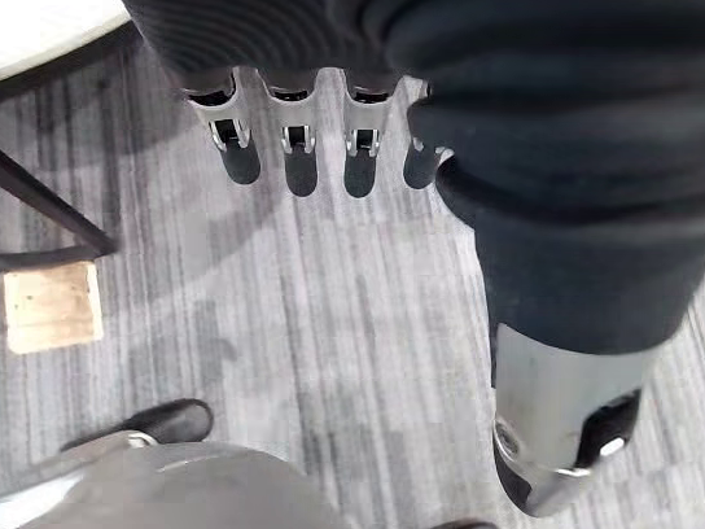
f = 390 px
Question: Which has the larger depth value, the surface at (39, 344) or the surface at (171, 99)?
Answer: surface at (171, 99)

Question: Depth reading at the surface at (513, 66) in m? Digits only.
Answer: 0.061

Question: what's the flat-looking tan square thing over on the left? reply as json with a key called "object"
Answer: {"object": "a tan, squarish piece that looks like wood or cardboard"}

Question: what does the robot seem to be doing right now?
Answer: it's holding its open, empty hand above the floor, and it isn't clear what task it's on.

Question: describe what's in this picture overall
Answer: a black and silver robot hand hangs over a grey streaky floor, with its fingers pointing down into the view. on the left there's a tan square piece by a dark metal leg, and part of a round white surface shows in the top corner. a dark shoe-like shape and a shiny grey rounded surface are near the bottom.

